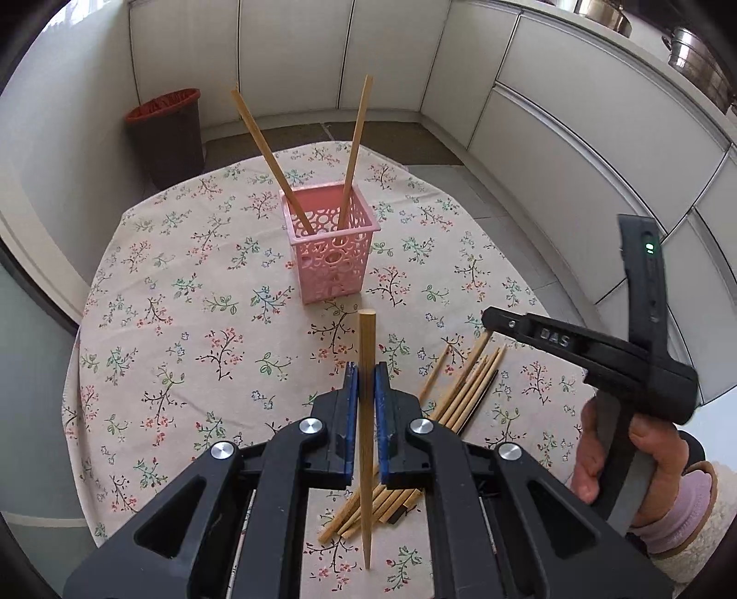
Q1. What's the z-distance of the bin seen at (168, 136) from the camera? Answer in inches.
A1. roughly 23 inches

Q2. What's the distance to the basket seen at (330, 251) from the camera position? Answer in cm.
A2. roughly 24 centimeters

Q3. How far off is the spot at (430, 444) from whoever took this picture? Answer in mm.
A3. roughly 67 millimeters

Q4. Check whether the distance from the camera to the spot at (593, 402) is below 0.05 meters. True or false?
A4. false

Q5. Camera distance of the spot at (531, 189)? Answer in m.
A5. roughly 0.75 meters

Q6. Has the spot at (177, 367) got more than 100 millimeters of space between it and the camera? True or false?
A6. true

